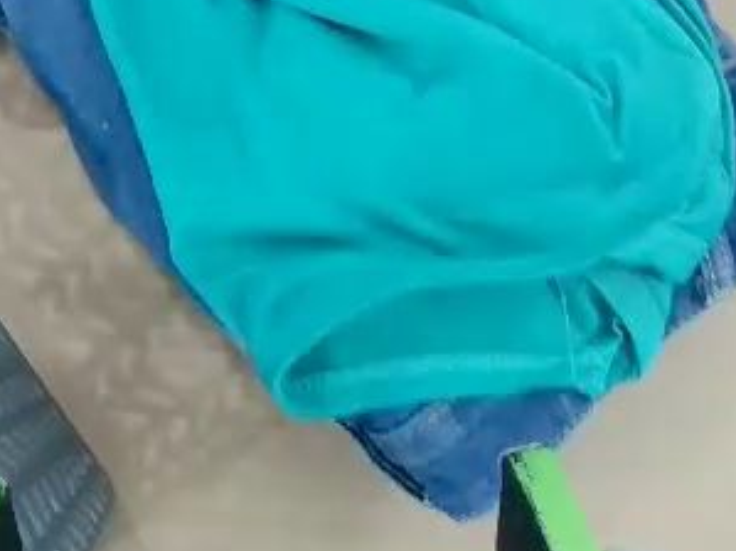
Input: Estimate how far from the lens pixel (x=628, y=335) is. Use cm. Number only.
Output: 26.8
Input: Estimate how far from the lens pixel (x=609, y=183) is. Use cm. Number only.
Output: 25.3
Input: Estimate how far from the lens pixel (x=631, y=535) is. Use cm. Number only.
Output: 35.3
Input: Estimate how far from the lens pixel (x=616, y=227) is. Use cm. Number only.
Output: 25.2
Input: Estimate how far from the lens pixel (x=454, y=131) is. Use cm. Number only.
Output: 24.4
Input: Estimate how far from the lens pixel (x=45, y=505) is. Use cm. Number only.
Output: 25.4
